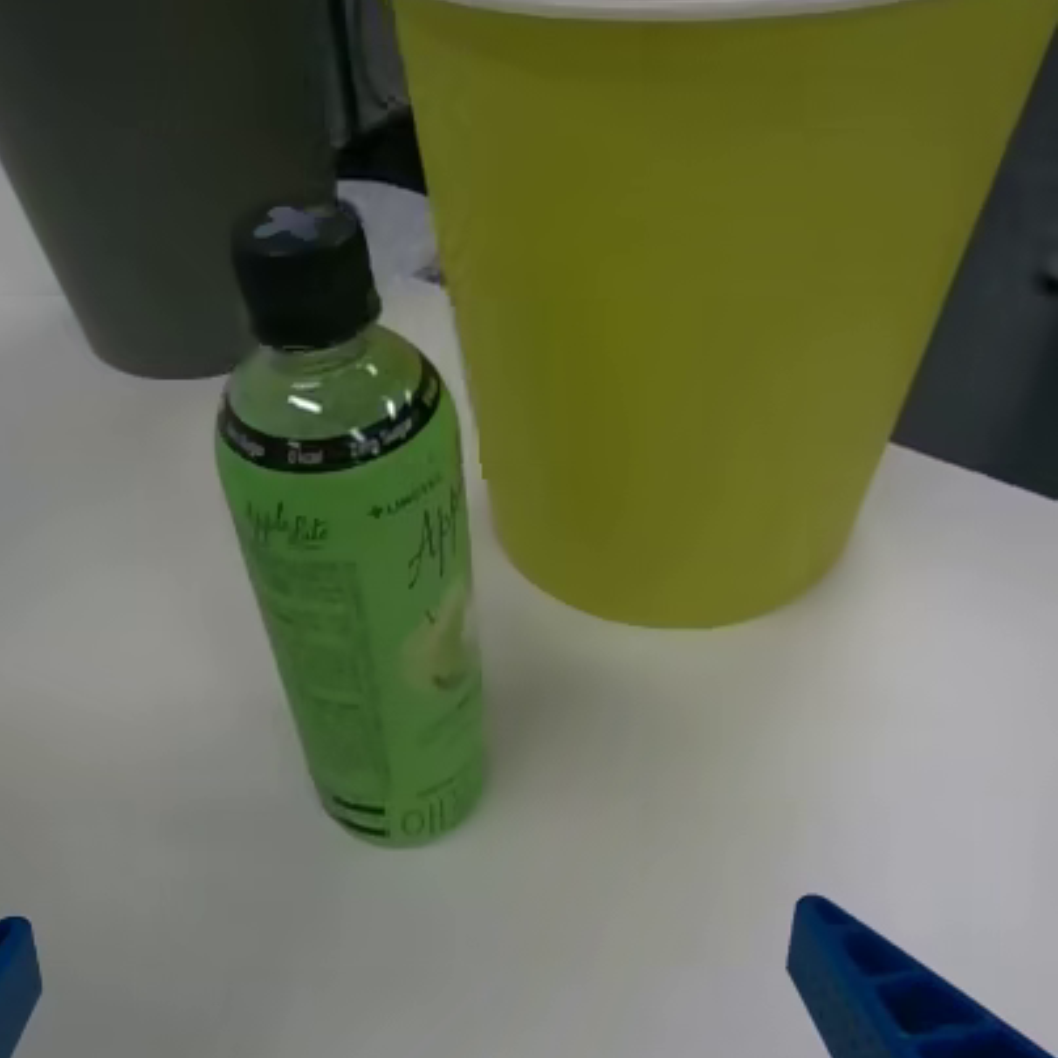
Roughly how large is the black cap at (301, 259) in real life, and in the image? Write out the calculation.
Physical span ≈ 3.2 cm
Endpoints: (287, 202), (323, 347)
Apparent span = √((323 - 287)² + (347 - 202)²) = 149 px
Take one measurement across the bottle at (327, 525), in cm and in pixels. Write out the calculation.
Physical span ≈ 5.8 cm
Endpoints: (238, 535), (465, 512)
Apparent span = √((465 - 238)² + (535 - 512)²) = 228 px
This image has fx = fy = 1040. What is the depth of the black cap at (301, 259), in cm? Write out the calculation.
Depth = focal length · physical span / apparent span = 1040 · 3.2 / 149 = 22.3 cm
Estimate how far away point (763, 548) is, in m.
0.377
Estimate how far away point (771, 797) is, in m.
0.350
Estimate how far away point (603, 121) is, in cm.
25.8
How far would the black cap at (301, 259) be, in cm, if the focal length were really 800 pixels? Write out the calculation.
Depth = focal length · physical span / apparent span = 800 · 3.2 / 149 = 17.2 cm
